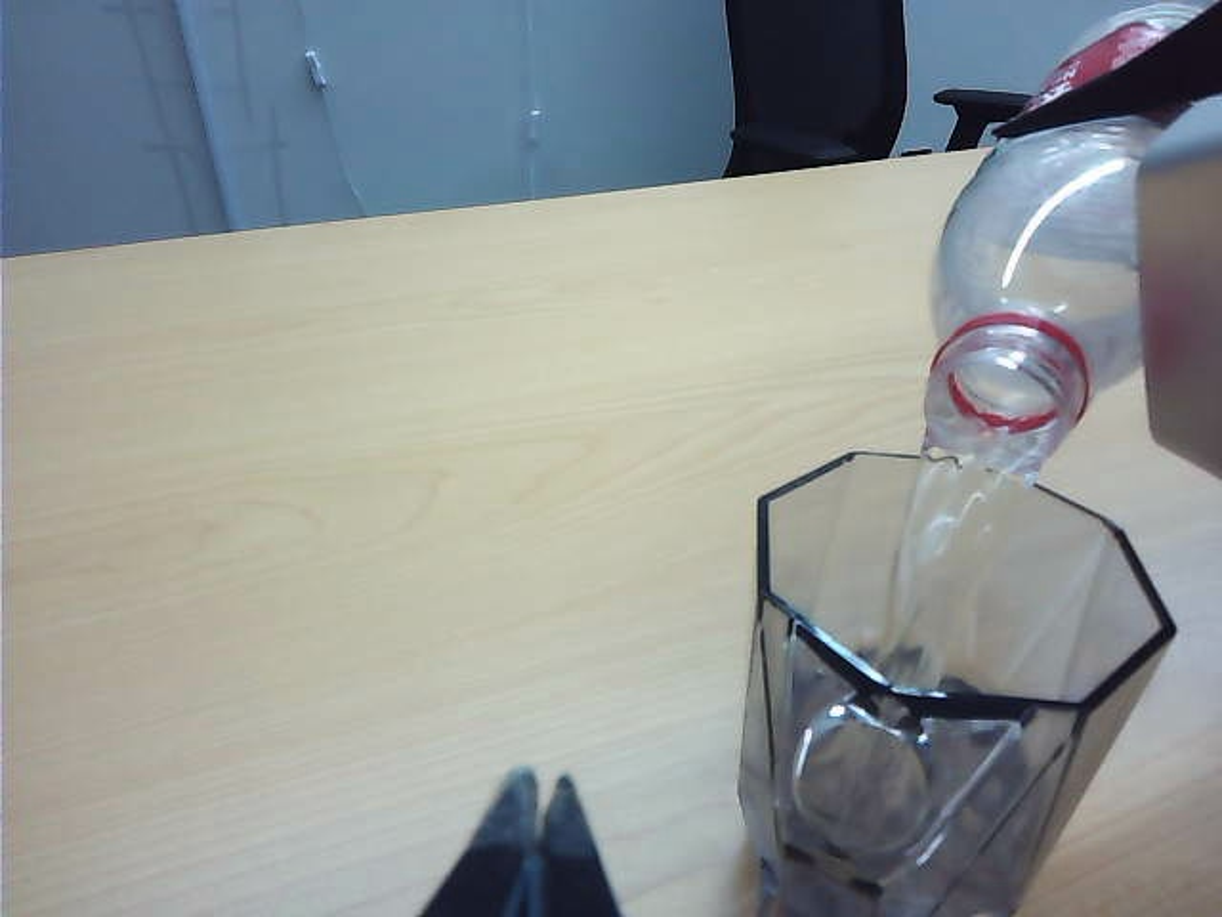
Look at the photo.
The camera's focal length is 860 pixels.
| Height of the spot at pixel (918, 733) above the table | 9.6 cm |
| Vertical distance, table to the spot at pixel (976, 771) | 9.4 cm |
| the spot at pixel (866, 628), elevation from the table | 4.9 cm |
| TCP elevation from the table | 13.2 cm |
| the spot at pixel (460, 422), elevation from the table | 0.0 cm |
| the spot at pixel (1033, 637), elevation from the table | 6.4 cm |
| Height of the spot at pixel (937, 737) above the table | 9.7 cm |
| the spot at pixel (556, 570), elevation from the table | 0.0 cm |
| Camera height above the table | 21.6 cm |
